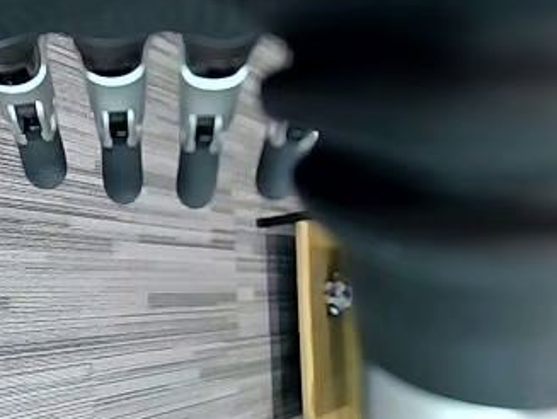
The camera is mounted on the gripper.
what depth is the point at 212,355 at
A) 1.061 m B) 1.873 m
A) 1.061 m
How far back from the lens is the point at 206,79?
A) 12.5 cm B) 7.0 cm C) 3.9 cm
A) 12.5 cm
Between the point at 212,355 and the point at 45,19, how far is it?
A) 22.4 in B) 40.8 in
B) 40.8 in
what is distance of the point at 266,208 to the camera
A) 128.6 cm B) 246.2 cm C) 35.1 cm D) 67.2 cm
A) 128.6 cm
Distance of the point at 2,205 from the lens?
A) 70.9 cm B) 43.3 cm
A) 70.9 cm
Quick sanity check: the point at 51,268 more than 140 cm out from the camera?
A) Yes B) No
B) No
